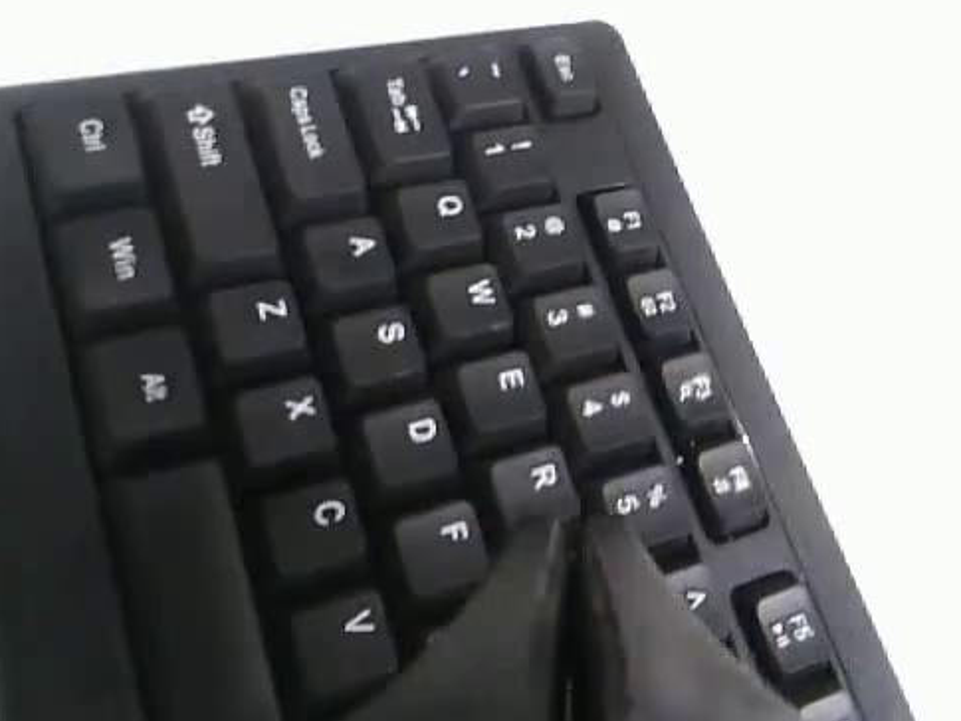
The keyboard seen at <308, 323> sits eighteen centimetres from the camera.
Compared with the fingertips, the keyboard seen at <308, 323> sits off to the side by five centimetres left.
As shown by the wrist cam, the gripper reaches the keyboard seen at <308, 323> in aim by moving up.
